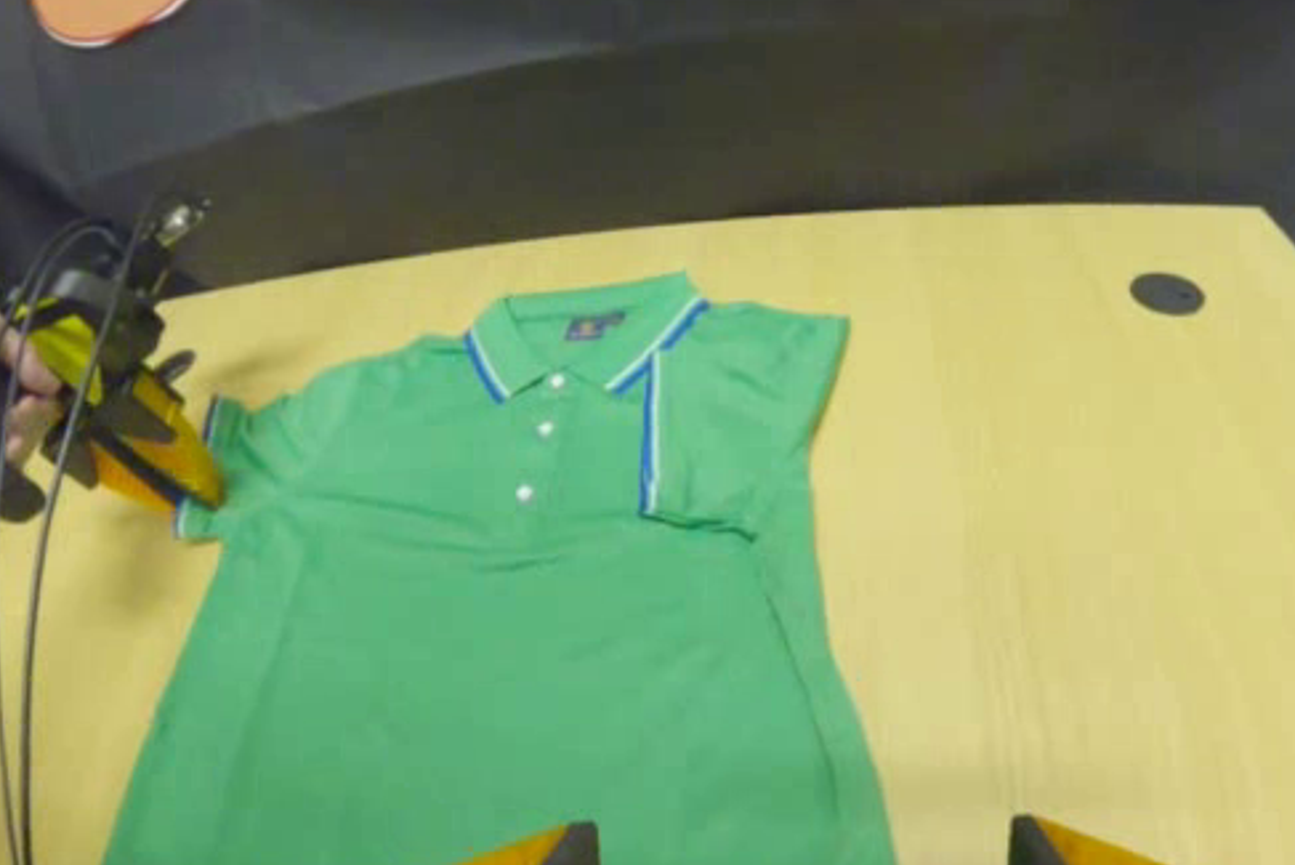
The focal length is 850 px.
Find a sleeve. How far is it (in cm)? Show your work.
Position in the image: (740, 376)
Edges: (646, 404), (815, 428)
Apparent size = sqrt((815 - 646)^2 + (428 - 404)^2) = 171 px
Actual size: about 10.3 cm
Depth = focal length * actual size / apparent size = 850 * 10.3 / 171 = 51.2 cm
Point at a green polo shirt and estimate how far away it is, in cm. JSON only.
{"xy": [506, 650], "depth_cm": 37.5}
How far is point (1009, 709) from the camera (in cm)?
33.0
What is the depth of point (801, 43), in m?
0.552
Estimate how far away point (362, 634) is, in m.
0.388
